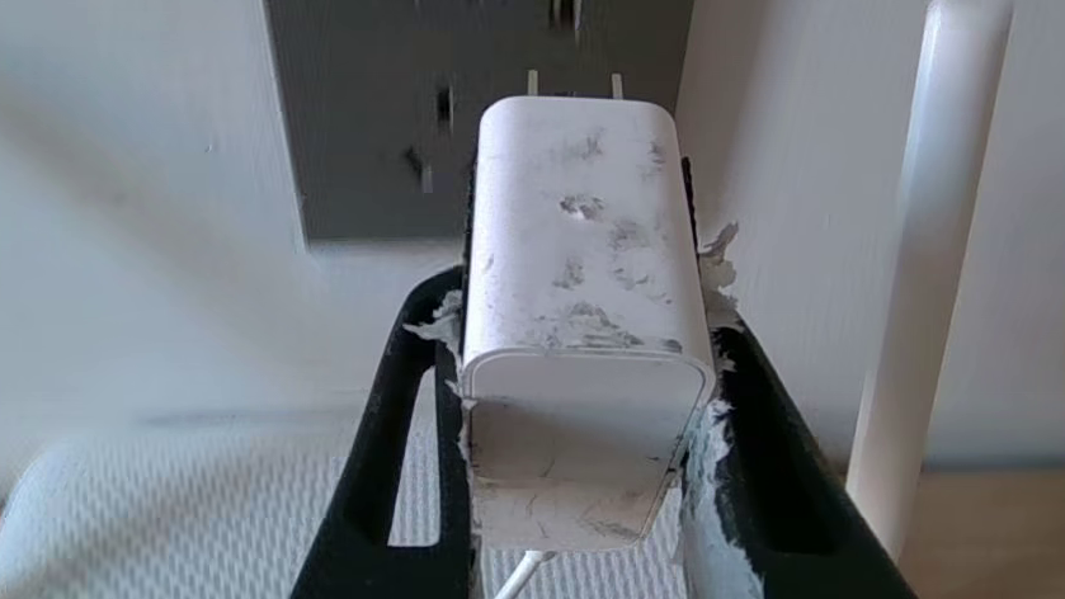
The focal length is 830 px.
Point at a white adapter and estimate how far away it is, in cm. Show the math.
Location: (587, 373)
Opposite edges: (465, 323), (706, 323)
Size in pixels = 706 − 465 = 241 px
True size ≈ 2.7 cm
Depth = focal length × true size / size in pixels = 830 × 2.7 / 241 = 9.3 cm
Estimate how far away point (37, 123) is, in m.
0.19
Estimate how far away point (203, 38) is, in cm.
17.9
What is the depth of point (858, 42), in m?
0.18
